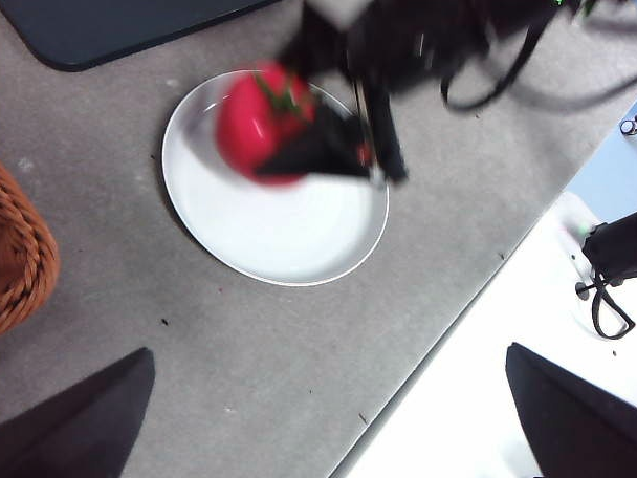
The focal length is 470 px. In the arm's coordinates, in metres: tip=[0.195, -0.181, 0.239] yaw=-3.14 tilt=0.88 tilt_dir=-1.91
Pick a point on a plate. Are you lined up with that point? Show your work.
Plate: pixel (303, 243)
Where the gripper would land if lowered vertically: (206, 431)
Error right in the image ~ 0.059 m
Error up in the image ~ 0.140 m
Image right, in the arm's axes = (cos(yaw), sin(yaw)) = (cos(-3.14), sin(-3.14)) = (-1.000, -0.002)
Image up, in the arm's axes = (-sin(yaw), cos(yaw)) = (0.002, -1.000)
Move = error right * image right + error up * image up = 0.059 * (-1.000, -0.002) + 0.140 * (0.002, -1.000) = (-0.059, -0.140) m
Target = tip + move = (0.195, -0.181) + (-0.059, -0.140) = (0.136, -0.321) m
Length of the move = sqrt((-0.059)**2 + (-0.140)**2) = 0.152 m
Lined up (within 0.02 m)? 0.152 >= 0.02, so no
